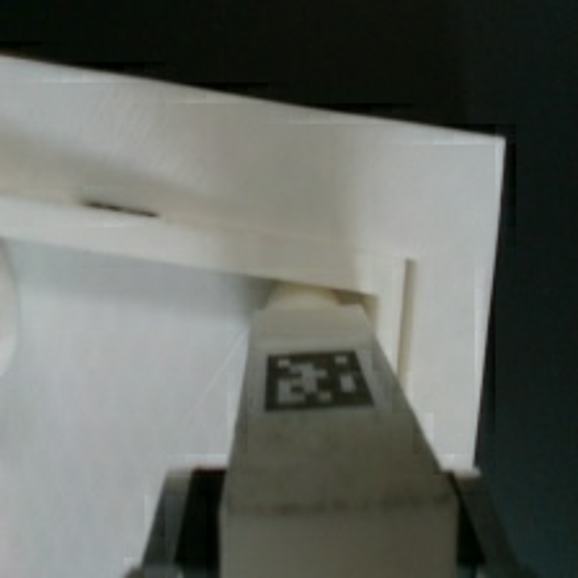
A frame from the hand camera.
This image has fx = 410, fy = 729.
[INFO] the surface at [527, 50] or the surface at [86, 331] in front: the surface at [527, 50]
[INFO] distance between the tabletop at [543, 298] and the surface at [545, 509]: 4.4 centimeters
[INFO] depth of the tabletop at [543, 298]: 13.6 centimeters
[INFO] the surface at [143, 414] observed depth: 15.0 centimeters
[INFO] which farther the surface at [305, 199] or the surface at [408, 91]: the surface at [408, 91]
